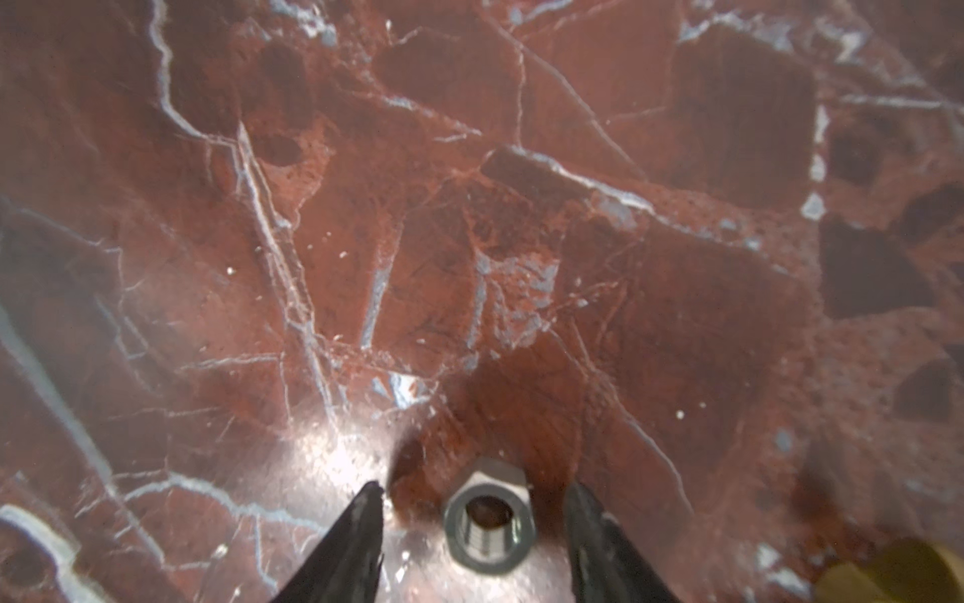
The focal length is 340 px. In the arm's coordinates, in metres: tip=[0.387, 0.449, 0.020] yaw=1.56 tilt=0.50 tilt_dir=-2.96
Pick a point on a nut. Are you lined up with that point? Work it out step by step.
Nut: pixel (487, 521)
Going straight down, the gripper lands at: (475, 496)
Offset right in the picture ~ 0.003 m
Offset up in the picture ~ -0.009 m
Picture right, in the arm's axes = (cos(yaw), sin(yaw)) = (cos(1.56), sin(1.56)) = (0.011, 1.000)
Picture up, in the arm's axes = (-sin(yaw), cos(yaw)) = (-1.000, 0.011)
Move = offset right * picture right + offset up * picture up = 0.003 * (0.011, 1.000) + (-0.009) * (-1.000, 0.011) = (0.009, 0.003) m
New position = tip + move = (0.387, 0.449) + (0.009, 0.003) = (0.396, 0.452) m
Distance to move = sqrt(0.009**2 + 0.003**2) = 0.009 m
Lined up (within 0.02 m)? 0.009 < 0.02, so yes
